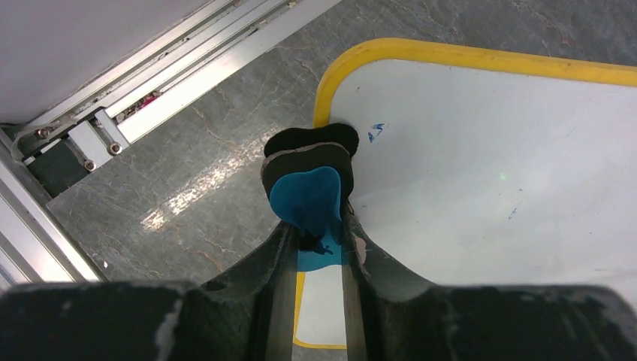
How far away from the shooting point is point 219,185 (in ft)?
0.98

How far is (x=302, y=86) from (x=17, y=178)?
267 mm

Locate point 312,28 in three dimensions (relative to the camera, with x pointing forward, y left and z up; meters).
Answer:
(0.295, 0.011, 0.140)

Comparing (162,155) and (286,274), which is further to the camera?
(162,155)

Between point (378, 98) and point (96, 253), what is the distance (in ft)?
1.00

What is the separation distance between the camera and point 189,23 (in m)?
0.33

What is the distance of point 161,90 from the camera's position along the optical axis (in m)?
0.31

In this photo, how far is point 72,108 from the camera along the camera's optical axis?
31.3 cm

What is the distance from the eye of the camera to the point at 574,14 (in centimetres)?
31.7

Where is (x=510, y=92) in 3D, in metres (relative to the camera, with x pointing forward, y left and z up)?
(0.120, -0.069, 0.033)

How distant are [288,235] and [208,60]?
0.826 ft

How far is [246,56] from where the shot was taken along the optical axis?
0.986 ft

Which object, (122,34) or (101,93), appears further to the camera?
(101,93)

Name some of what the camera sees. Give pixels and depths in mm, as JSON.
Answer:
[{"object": "eraser", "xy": [308, 192], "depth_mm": 127}]

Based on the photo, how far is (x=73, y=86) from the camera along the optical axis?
315mm

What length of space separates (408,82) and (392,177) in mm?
48

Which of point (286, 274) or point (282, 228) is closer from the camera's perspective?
point (286, 274)

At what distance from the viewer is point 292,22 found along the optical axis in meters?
0.30
